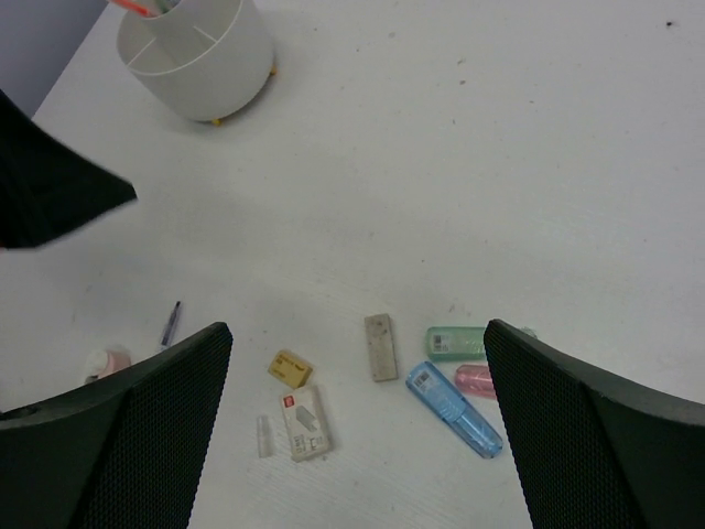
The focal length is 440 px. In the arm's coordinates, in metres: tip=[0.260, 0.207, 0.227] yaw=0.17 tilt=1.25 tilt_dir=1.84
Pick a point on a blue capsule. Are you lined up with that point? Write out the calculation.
Blue capsule: at (453, 408)
Spot straight below the gripper: (434, 384)
Error right in the picture ≈ 0.013 m
Error up in the picture ≈ -0.017 m
Picture right, in the arm's axes = (cos(yaw), sin(yaw)) = (cos(0.17), sin(0.17)) = (0.986, 0.169)
Picture up, in the arm's axes = (-sin(yaw), cos(yaw)) = (-0.169, 0.986)
Move = error right × picture right + error up × picture up = 0.013 × (0.986, 0.169) + (-0.017) × (-0.169, 0.986) = (0.016, -0.015) m
Target = tip + move = (0.260, 0.207) + (0.016, -0.015) = (0.276, 0.192) m
Distance to move = √(0.016² + (-0.015)²) = 0.022 m
Lined up (within 0.02 m)? 0.022 ≥ 0.02, so no
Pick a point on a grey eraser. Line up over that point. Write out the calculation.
Grey eraser: at (380, 345)
Spot straight below the gripper: (434, 384)
Error right in the picture ≈ -0.043 m
Error up in the picture ≈ 0.033 m
Picture right, in the arm's axes = (cos(yaw), sin(yaw)) = (cos(0.17), sin(0.17)) = (0.986, 0.169)
Picture up, in the arm's axes = (-sin(yaw), cos(yaw)) = (-0.169, 0.986)
Move = error right × picture right + error up × picture up = -0.043 × (0.986, 0.169) + 0.033 × (-0.169, 0.986) = (-0.048, 0.025) m
Target = tip + move = (0.260, 0.207) + (-0.048, 0.025) = (0.212, 0.232) m
Distance to move = √((-0.048)² + 0.025²) = 0.054 m
Lined up before moving (within 0.02 m)? 0.054 ≥ 0.02, so no
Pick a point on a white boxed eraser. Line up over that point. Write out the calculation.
White boxed eraser: at (305, 420)
Spot straight below the gripper: (434, 384)
Error right in the picture ≈ -0.104 m
Error up in the picture ≈ -0.026 m
Picture right, in the arm's axes = (cos(yaw), sin(yaw)) = (cos(0.17), sin(0.17)) = (0.986, 0.169)
Picture up, in the arm's axes = (-sin(yaw), cos(yaw)) = (-0.169, 0.986)
Move = error right × picture right + error up × picture up = -0.104 × (0.986, 0.169) + (-0.026) × (-0.169, 0.986) = (-0.098, -0.043) m
Target = tip + move = (0.260, 0.207) + (-0.098, -0.043) = (0.162, 0.164) m
Distance to move = √((-0.098)² + (-0.043)²) = 0.107 m
Lined up before moving (within 0.02 m)? 0.107 ≥ 0.02, so no
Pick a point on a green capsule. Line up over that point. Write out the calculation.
Green capsule: at (454, 342)
Spot straight below the gripper: (434, 384)
Error right in the picture ≈ 0.017 m
Error up in the picture ≈ 0.033 m
Picture right, in the arm's axes = (cos(yaw), sin(yaw)) = (cos(0.17), sin(0.17)) = (0.986, 0.169)
Picture up, in the arm's axes = (-sin(yaw), cos(yaw)) = (-0.169, 0.986)
Move = error right × picture right + error up × picture up = 0.017 × (0.986, 0.169) + 0.033 × (-0.169, 0.986) = (0.011, 0.035) m
Target = tip + move = (0.260, 0.207) + (0.011, 0.035) = (0.271, 0.242) m
Distance to move = √(0.011² + 0.035²) = 0.037 m
Lined up before moving (within 0.02 m)? 0.037 ≥ 0.02, so no
